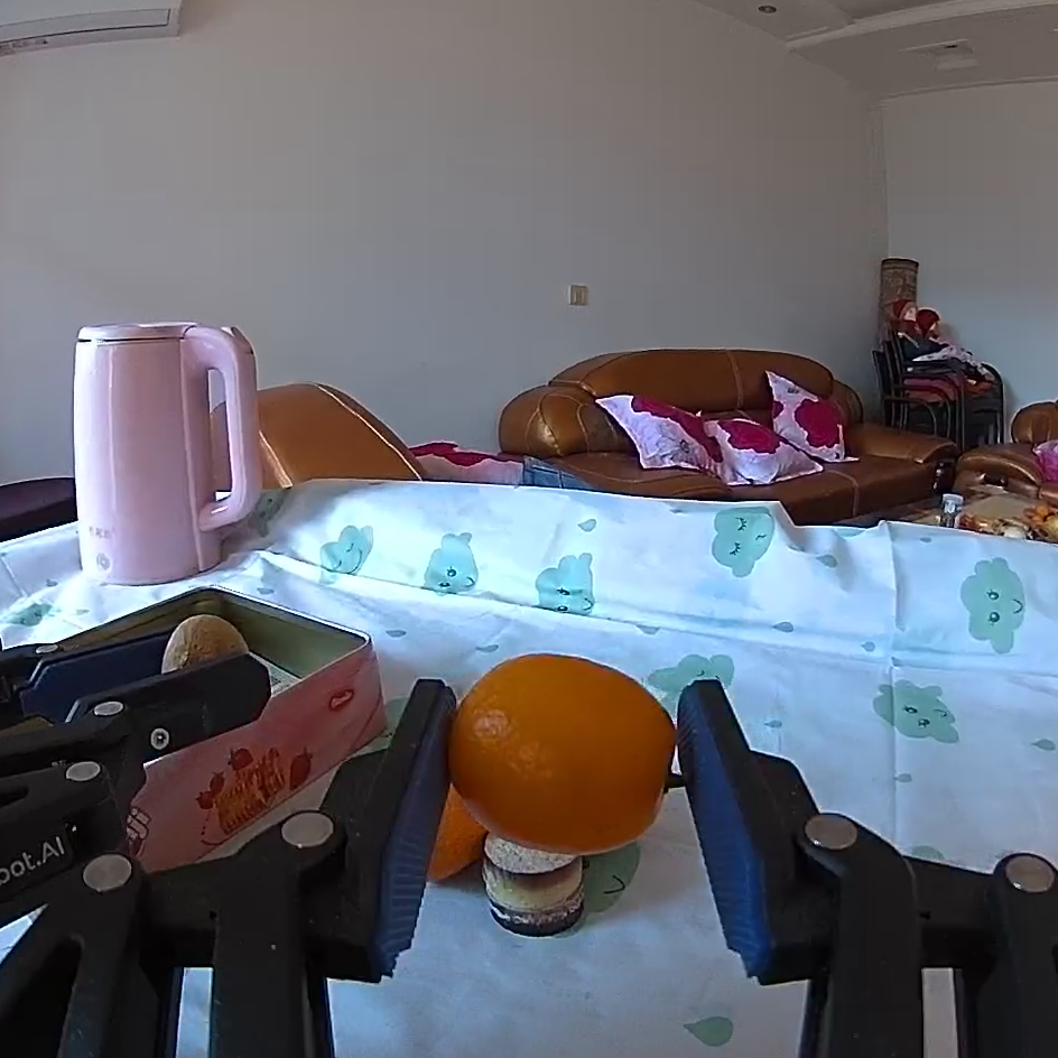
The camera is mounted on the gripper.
Input: Is the large orange @ <556, 746> narrow enough to be grasped by fingers that can open only to 7.7 cm?
A) No
B) Yes
Output: B
Input: Is the small cork-topped jar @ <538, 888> to the left or right of the pink kettle in the image?
A) left
B) right
Output: B
Input: When the small cork-topped jar is moved over to the large orange @ <556, 746>, does it end up farther from the camera or closer to it?
A) closer
B) farther
Output: A
